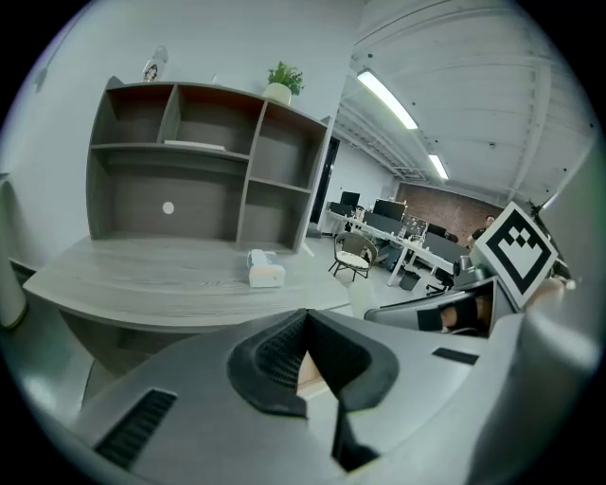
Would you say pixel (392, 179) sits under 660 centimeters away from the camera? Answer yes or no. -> Yes.
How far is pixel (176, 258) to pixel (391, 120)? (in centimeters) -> About 324.3 centimeters, straight-line.
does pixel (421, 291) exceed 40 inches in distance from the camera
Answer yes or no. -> Yes.
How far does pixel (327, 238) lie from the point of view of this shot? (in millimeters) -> About 3605 millimeters from the camera.
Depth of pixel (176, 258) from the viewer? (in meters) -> Maybe 0.343 meters.
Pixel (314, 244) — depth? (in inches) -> 115.4 inches.
